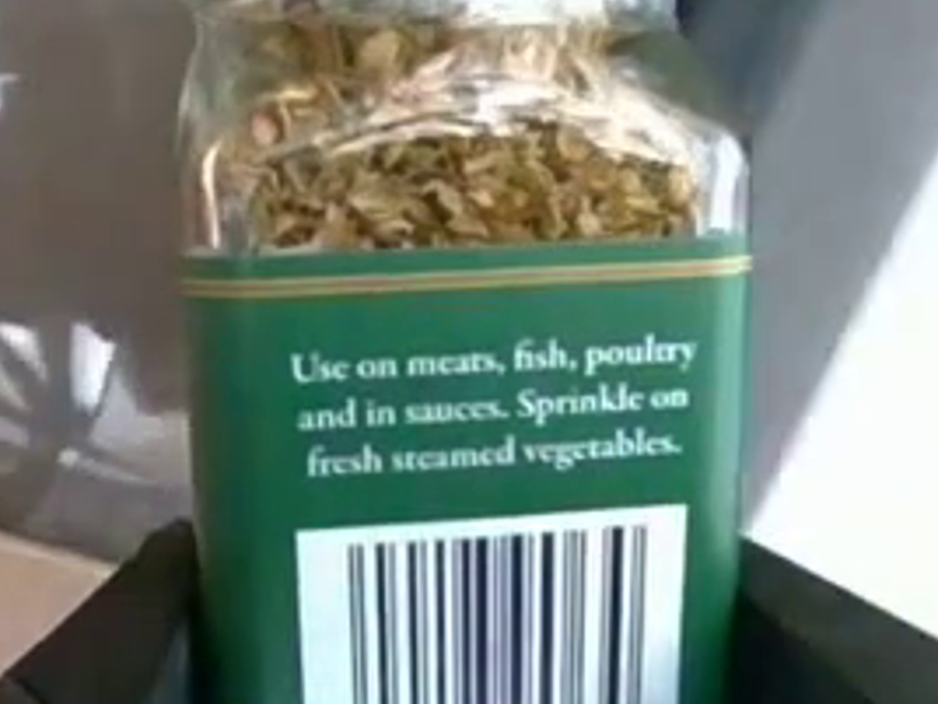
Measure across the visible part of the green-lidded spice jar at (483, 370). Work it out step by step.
Real span ~ 4.0 cm
Opposite edges: (195, 390), (744, 353)
Apparent span = sqrt((744 - 195)**2 + (390 - 353)**2) = 550 px
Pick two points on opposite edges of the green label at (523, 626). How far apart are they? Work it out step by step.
Real span ~ 4.0 cm
Opposite edges: (208, 639), (729, 618)
Apparent span = sqrt((729 - 208)**2 + (639 - 618)**2) = 521 px
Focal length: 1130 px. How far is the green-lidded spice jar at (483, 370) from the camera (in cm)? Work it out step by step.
Distance from the camera = focal length * real span / apparent span = 1130 * 4.0 / 550 = 8.2 cm
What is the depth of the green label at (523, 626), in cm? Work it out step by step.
Distance from the camera = focal length * real span / apparent span = 1130 * 4.0 / 521 = 8.7 cm
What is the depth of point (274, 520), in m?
0.08
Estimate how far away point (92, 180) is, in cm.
19.0
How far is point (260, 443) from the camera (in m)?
0.08
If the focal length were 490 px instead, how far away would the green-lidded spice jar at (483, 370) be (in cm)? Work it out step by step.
Distance from the camera = focal length * real span / apparent span = 490 * 4.0 / 550 = 3.6 cm
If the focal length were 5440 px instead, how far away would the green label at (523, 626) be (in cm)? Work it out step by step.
Distance from the camera = focal length * real span / apparent span = 5440 * 4.0 / 521 = 41.8 cm
